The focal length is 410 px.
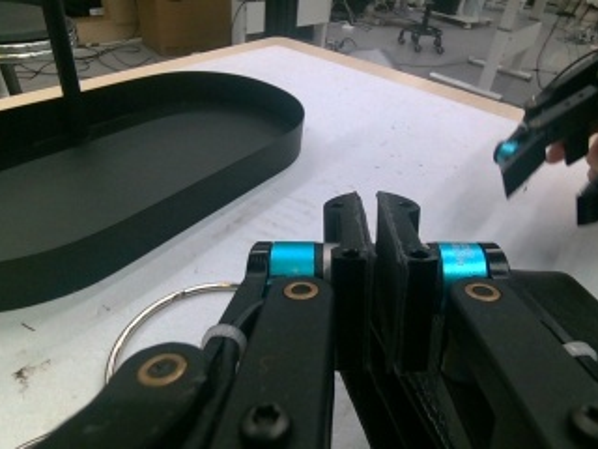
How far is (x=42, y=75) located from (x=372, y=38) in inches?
94.48

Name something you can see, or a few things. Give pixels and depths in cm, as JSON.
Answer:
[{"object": "tray", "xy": [77, 176], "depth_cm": 29.1}]

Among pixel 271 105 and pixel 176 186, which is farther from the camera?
pixel 271 105

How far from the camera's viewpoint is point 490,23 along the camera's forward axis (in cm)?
440.3

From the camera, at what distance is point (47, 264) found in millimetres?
195

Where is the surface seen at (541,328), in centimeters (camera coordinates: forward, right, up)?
(5.9, 3.7, -1.6)

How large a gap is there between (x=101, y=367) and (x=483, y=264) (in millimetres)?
166

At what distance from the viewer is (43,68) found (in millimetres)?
2106

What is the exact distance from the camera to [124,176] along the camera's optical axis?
0.972ft

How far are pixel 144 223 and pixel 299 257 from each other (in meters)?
0.16

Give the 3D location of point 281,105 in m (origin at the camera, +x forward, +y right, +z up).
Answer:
(0.376, -0.015, 0.109)

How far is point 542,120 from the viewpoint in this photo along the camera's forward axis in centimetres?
24.1

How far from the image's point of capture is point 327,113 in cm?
42.2

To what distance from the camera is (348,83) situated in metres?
0.50

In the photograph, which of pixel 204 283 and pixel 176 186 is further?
pixel 176 186

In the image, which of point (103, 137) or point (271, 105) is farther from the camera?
point (271, 105)

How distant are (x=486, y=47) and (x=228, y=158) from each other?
153.88 inches

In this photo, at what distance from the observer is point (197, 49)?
2.56 meters
